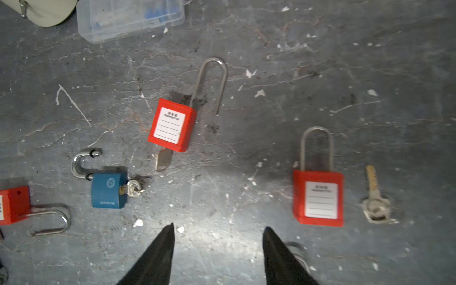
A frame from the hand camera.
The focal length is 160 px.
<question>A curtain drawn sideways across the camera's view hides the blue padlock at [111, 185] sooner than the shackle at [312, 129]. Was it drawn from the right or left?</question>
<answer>Left</answer>
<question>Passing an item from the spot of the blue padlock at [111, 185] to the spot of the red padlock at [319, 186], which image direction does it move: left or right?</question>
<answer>Right</answer>
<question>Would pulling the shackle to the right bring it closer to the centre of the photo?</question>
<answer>No</answer>
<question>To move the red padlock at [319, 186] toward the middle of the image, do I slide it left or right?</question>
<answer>Left</answer>
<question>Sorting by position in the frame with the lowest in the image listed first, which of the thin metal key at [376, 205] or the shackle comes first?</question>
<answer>The thin metal key</answer>
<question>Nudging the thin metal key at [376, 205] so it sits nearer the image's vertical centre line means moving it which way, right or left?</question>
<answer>Left</answer>
